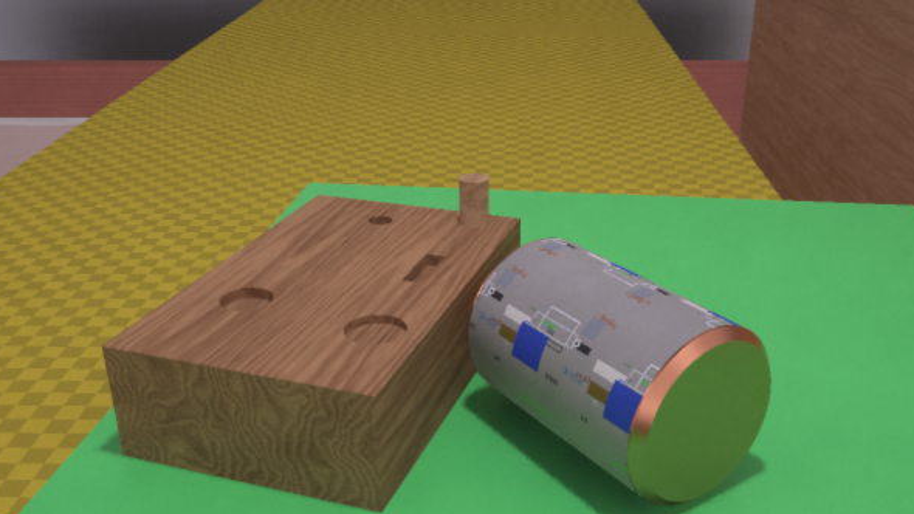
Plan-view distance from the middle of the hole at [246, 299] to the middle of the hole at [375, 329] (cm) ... 6.5
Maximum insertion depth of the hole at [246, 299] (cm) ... 0.5
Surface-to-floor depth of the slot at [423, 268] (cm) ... 0.6
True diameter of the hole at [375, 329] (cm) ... 2.6
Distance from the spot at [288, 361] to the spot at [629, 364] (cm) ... 12.8
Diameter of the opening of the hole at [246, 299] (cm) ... 2.3
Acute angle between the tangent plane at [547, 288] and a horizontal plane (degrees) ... 31
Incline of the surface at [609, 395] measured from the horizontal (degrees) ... 67
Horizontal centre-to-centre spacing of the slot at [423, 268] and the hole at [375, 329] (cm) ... 6.2
